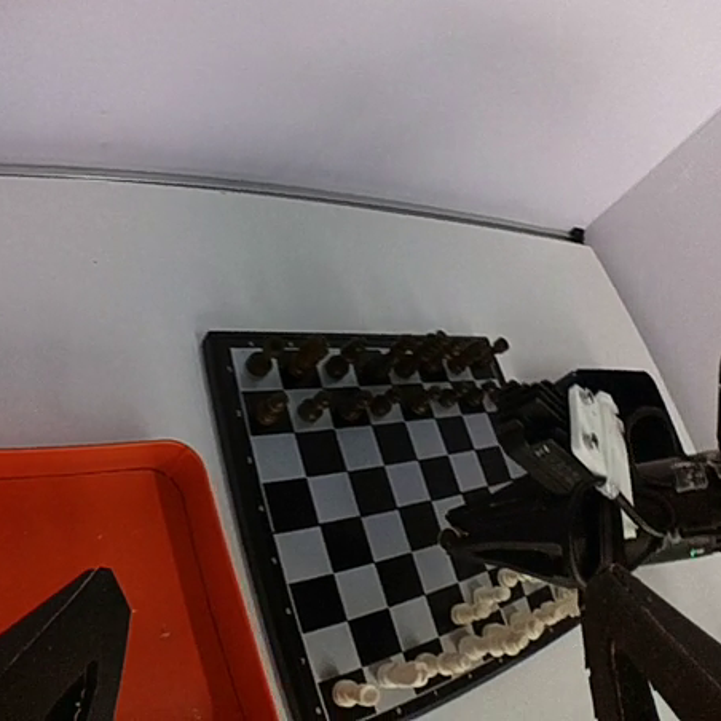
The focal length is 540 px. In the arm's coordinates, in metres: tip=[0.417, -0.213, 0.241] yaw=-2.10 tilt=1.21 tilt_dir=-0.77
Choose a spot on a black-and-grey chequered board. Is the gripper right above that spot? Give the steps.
Black-and-grey chequered board: pixel (342, 501)
Spot straight below the gripper: (132, 658)
Offset right in the image: about 0.116 m
Offset up in the image: about 0.117 m
Image right, in the arm's axes = (cos(yaw), sin(yaw)) = (cos(-2.10), sin(-2.10)) = (-0.505, -0.863)
Image up, in the arm's axes = (-sin(yaw), cos(yaw)) = (0.863, -0.505)
Move = offset right * image right + offset up * image up = 0.116 * (-0.505, -0.863) + 0.117 * (0.863, -0.505) = (0.042, -0.159) m
Goal = tip + move = (0.417, -0.213) + (0.042, -0.159) = (0.459, -0.372) m
Distance to move = sqrt(0.042^2 + (-0.159)^2) = 0.164 m
Lined up (within 0.02 m)? 0.164 >= 0.02, so no
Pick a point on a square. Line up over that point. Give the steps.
Square: pixel (316, 597)
Spot straight below the gripper: (132, 658)
Offset right in the image: about 0.101 m
Offset up in the image: about 0.051 m
Image right, in the arm's axes = (cos(yaw), sin(yaw)) = (cos(-2.10), sin(-2.10)) = (-0.505, -0.863)
Image up, in the arm's axes = (-sin(yaw), cos(yaw)) = (0.863, -0.505)
Move = offset right * image right + offset up * image up = 0.101 * (-0.505, -0.863) + 0.051 * (0.863, -0.505) = (-0.007, -0.113) m
Goal = tip + move = (0.417, -0.213) + (-0.007, -0.113) = (0.410, -0.326) m
Distance to move = sqrt((-0.007)^2 + (-0.113)^2) = 0.113 m
Lined up before the move (within 0.02 m)? 0.113 >= 0.02, so no
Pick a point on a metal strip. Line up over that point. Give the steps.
Metal strip: pixel (58, 171)
Spot straight below the gripper: (132, 658)
Offset right in the image: about -0.150 m
Offset up in the image: about 0.334 m
Image right, in the arm's axes = (cos(yaw), sin(yaw)) = (cos(-2.10), sin(-2.10)) = (-0.505, -0.863)
Image up, in the arm's axes = (-sin(yaw), cos(yaw)) = (0.863, -0.505)
Move = offset right * image right + offset up * image up = -0.150 * (-0.505, -0.863) + 0.334 * (0.863, -0.505) = (0.364, -0.039) m
Goal = tip + move = (0.417, -0.213) + (0.364, -0.039) = (0.781, -0.252) m
Distance to move = sqrt(0.364^2 + (-0.039)^2) = 0.366 m
Lined up before the move (within 0.02 m)? 0.366 >= 0.02, so no
